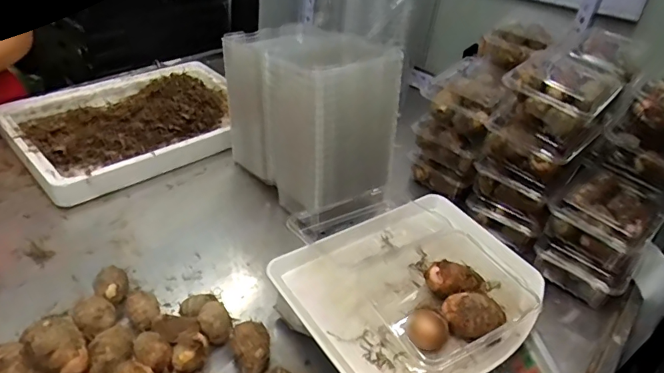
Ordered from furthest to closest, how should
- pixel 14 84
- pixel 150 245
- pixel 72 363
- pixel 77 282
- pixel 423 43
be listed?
1. pixel 423 43
2. pixel 14 84
3. pixel 150 245
4. pixel 77 282
5. pixel 72 363

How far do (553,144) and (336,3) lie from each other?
24.70 inches

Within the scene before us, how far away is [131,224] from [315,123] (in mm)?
351

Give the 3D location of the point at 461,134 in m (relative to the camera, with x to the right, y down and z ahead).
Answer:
(0.223, -0.089, 0.830)

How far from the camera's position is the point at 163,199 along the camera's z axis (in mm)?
835

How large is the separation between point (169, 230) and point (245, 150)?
0.653 feet

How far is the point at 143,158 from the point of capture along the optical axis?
0.848 m

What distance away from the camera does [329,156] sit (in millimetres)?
711

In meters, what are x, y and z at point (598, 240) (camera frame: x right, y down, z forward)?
(0.377, 0.076, 0.679)

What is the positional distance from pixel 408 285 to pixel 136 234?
1.446 feet

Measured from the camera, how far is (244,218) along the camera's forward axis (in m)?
0.832

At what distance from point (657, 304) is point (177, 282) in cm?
70.9

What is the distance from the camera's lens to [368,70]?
692mm

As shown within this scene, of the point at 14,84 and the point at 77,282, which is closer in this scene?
the point at 77,282

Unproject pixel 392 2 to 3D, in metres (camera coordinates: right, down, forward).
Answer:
(0.131, -0.398, 1.039)

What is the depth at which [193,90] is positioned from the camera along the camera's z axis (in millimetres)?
981

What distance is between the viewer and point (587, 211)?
0.685 metres

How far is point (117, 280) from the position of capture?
0.632 meters

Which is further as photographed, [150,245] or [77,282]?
[150,245]

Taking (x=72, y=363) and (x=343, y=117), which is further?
(x=343, y=117)

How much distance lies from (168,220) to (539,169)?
59.2 cm

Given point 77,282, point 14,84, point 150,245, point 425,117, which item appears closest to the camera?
point 77,282

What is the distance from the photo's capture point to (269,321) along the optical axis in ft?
2.191
